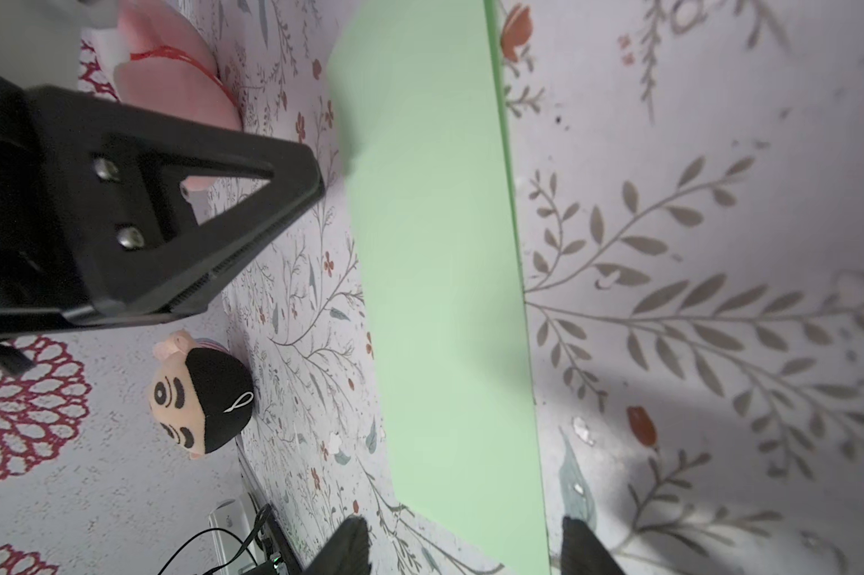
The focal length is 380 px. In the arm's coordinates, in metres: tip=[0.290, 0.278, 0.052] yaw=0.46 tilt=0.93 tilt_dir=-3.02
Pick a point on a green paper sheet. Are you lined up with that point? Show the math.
Green paper sheet: pixel (413, 87)
Going straight down, the gripper lands at: (553, 483)
Offset right in the picture ≈ -0.067 m
Offset up in the picture ≈ 0.122 m
Picture right, in the arm's axes = (cos(yaw), sin(yaw)) = (cos(0.46), sin(0.46)) = (0.896, 0.444)
Picture up, in the arm's axes = (-sin(yaw), cos(yaw)) = (-0.444, 0.896)
Move = offset right · picture right + offset up · picture up = -0.067 · (0.896, 0.444) + 0.122 · (-0.444, 0.896) = (-0.114, 0.080) m
Target = tip + move = (0.290, 0.278) + (-0.114, 0.080) = (0.176, 0.358) m
Distance to move = √((-0.114)² + 0.080²) = 0.139 m
Lined up (within 0.02 m)? 0.139 ≥ 0.02, so no
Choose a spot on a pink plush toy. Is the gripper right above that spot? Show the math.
Pink plush toy: pixel (155, 54)
Going straight down, the gripper lands at: (553, 483)
Offset right in the picture ≈ -0.335 m
Offset up in the picture ≈ 0.204 m
Picture right, in the arm's axes = (cos(yaw), sin(yaw)) = (cos(0.46), sin(0.46)) = (0.896, 0.444)
Picture up, in the arm's axes = (-sin(yaw), cos(yaw)) = (-0.444, 0.896)
Move = offset right · picture right + offset up · picture up = -0.335 · (0.896, 0.444) + 0.204 · (-0.444, 0.896) = (-0.391, 0.034) m
Target = tip + move = (0.290, 0.278) + (-0.391, 0.034) = (-0.101, 0.312) m
Distance to move = √((-0.391)² + 0.034²) = 0.392 m
Lined up (within 0.02 m)? 0.392 ≥ 0.02, so no
